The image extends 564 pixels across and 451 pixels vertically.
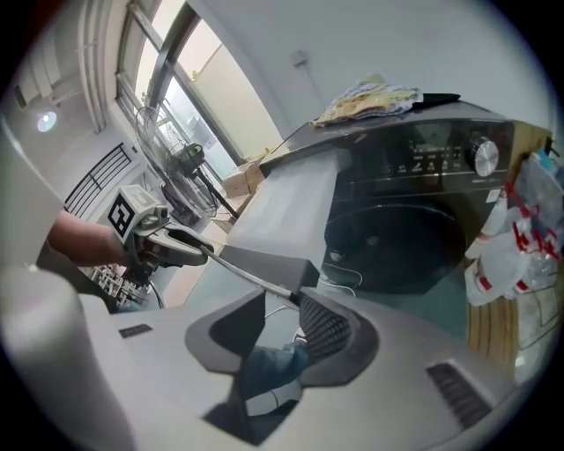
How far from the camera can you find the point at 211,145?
169.1 centimetres

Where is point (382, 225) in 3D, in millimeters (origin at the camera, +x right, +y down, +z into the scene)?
(230, 3, 263)

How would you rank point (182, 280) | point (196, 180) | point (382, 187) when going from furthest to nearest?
point (182, 280)
point (196, 180)
point (382, 187)

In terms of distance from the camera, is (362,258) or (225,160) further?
(225,160)

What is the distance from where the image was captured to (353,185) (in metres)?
0.250

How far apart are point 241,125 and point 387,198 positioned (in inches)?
66.17

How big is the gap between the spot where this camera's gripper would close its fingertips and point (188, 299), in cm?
198.4

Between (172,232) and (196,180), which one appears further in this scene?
(196,180)

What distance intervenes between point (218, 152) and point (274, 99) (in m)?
1.373

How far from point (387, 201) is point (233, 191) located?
4.981 feet

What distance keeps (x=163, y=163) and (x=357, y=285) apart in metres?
1.346

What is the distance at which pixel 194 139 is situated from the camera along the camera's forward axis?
169.9 centimetres

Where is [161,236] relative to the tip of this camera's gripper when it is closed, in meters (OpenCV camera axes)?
(-0.194, -0.032, 0.070)

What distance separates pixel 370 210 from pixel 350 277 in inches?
21.05

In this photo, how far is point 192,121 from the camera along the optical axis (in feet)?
4.689

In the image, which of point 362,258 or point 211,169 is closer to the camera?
point 362,258

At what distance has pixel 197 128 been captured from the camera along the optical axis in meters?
1.503

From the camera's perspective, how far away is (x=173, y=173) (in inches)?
25.05

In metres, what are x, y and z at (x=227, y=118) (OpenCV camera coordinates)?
(-0.655, -1.264, 1.286)

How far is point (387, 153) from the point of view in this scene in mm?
175

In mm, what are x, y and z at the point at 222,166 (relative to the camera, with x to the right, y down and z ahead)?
(-972, -936, 1957)

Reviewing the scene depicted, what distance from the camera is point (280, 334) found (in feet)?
2.418

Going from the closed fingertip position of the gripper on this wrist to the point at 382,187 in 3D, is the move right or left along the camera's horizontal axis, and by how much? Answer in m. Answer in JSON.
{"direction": "right", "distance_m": 0.204}

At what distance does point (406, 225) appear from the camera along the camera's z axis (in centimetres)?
23.3

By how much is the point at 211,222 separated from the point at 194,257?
2.940 meters

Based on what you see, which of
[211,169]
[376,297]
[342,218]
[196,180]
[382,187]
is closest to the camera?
[382,187]

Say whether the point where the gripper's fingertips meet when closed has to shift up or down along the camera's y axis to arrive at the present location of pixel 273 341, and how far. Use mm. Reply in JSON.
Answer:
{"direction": "down", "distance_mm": 737}
